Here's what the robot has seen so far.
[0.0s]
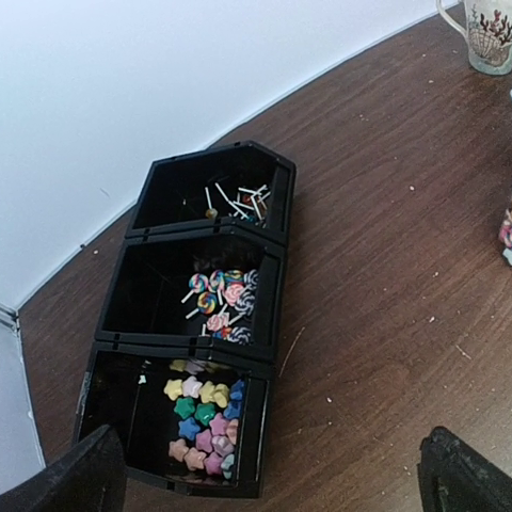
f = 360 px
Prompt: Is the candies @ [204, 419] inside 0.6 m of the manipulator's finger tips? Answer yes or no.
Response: yes

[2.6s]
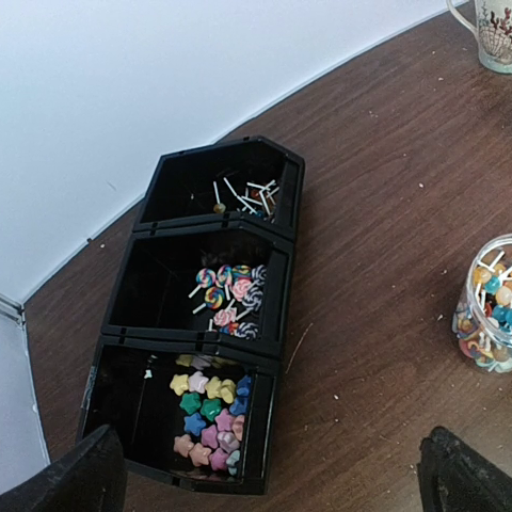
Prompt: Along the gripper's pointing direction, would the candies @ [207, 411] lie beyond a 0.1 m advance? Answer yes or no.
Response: yes

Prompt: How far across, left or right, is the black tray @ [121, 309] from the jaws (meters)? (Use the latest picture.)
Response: left: 0.159 m

